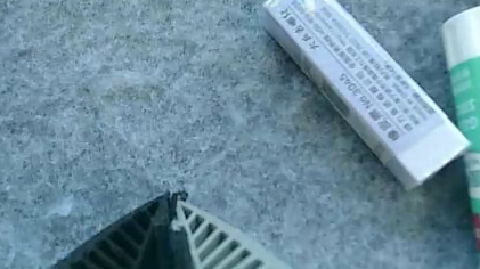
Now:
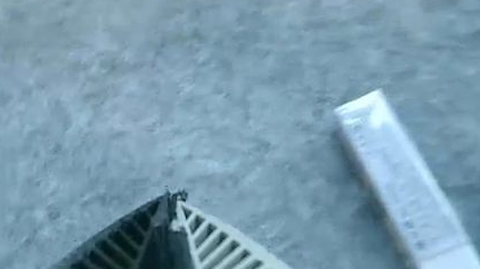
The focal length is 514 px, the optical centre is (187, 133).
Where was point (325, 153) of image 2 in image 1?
[259, 49]
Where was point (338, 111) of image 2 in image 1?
[270, 0]
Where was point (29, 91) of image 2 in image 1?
out of view
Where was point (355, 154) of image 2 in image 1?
[291, 46]
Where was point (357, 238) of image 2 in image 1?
[298, 140]
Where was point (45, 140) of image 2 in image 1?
out of view
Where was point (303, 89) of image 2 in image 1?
out of view
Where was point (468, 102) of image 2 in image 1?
out of view
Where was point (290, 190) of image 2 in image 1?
[221, 96]
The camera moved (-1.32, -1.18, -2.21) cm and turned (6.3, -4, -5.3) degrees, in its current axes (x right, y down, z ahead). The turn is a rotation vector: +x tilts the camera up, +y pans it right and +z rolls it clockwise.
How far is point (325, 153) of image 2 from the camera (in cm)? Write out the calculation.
In image 1: (259, 49)
Lens distortion: small
Corrected for the turn = (259, 49) rotated by (-6.3, 4, 5.3) degrees = (300, 114)
Disparity in y = 114 - 153 = -39 px
Pixels from centre = 114 - 133 = -19 px
Depth = (focal length * move down - pixels from centre * move ahead) / disparity = (514 * (-1.18) - (-19) * (-2.21)) / (-39) = (-606.52 - 41.99) / (-39) = -648.51 / (-39) = 16.6 cm
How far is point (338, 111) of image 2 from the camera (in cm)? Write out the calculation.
In image 1: (270, 0)
Lens distortion: small
Corrected for the turn = (270, 0) rotated by (-6.3, 4, 5.3) degrees = (314, 67)
Disparity in y = 67 - 111 = -44 px
Pixels from centre = 67 - 133 = -66 px
Depth = (focal length * move down - pixels from centre * move ahead) / disparity = (514 * (-1.18) - (-66) * (-2.21)) / (-44) = (-606.52 - 145.86) / (-44) = -752.38 / (-44) = 17.1 cm
